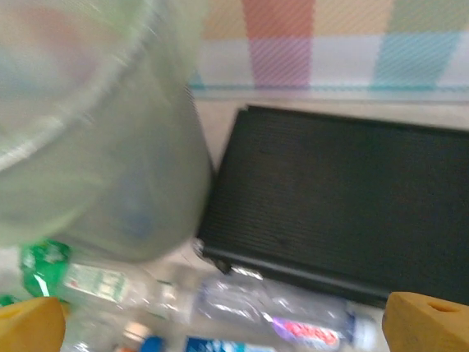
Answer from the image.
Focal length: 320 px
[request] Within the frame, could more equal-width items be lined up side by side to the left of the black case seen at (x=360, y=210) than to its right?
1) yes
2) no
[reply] 1
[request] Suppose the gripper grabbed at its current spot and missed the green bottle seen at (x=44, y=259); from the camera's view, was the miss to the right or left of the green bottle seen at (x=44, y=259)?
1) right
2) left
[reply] 1
